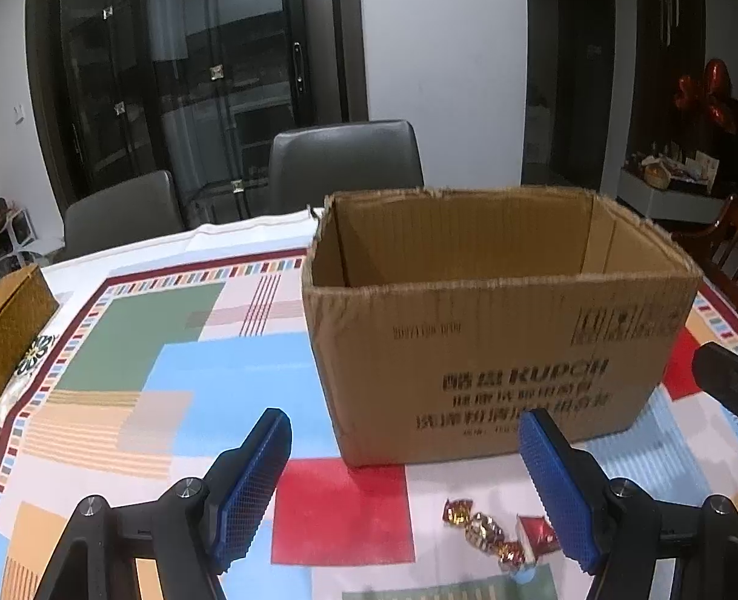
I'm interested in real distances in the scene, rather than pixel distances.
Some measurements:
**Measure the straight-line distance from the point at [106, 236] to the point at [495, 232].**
85.4 cm or so.

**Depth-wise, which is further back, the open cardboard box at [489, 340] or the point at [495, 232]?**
Looks like the point at [495, 232].

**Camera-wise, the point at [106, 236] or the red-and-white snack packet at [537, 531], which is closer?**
the red-and-white snack packet at [537, 531]

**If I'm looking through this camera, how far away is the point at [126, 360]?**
It's 37.3 cm away.

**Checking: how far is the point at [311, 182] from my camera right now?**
It's roughly 86.5 cm from the lens.

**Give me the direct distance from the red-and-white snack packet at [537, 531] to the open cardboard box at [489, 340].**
Close to 12.8 cm.

